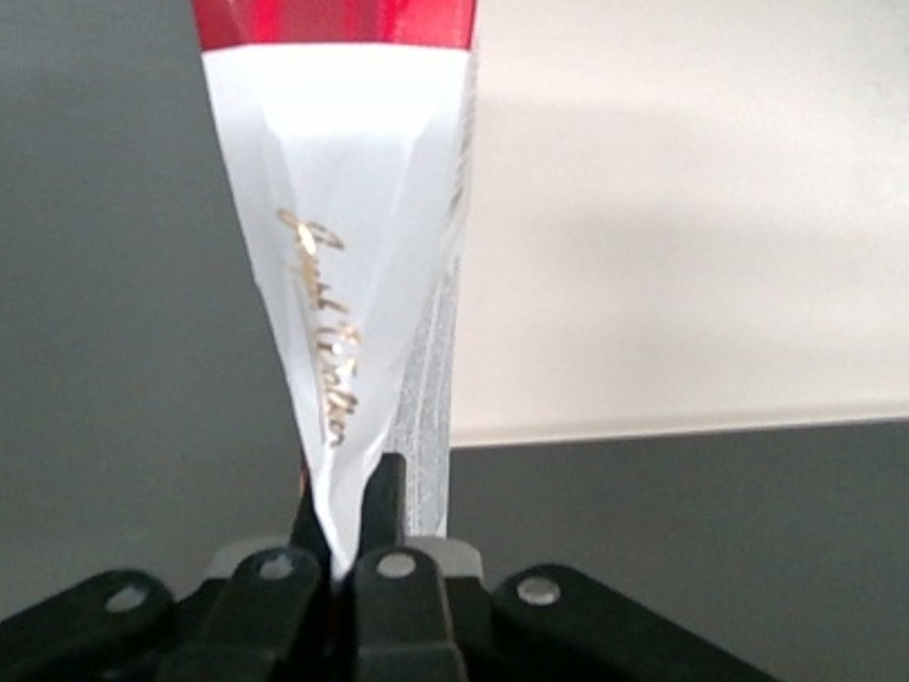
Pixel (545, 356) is 0 cm above the table.
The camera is 45 cm above the table.
